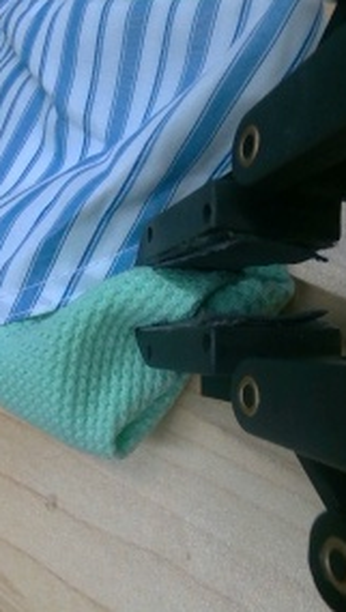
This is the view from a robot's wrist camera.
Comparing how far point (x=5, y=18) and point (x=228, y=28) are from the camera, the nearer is point (x=228, y=28).
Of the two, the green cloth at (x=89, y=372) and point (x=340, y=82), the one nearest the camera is point (x=340, y=82).
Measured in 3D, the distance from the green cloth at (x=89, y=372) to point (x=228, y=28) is 8.0 centimetres.
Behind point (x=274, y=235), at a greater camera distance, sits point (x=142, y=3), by 3.8 centimetres.
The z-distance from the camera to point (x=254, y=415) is 6.7 centimetres.
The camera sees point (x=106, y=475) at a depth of 11.8 centimetres.
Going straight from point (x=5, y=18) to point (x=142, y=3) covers 5.2 centimetres.
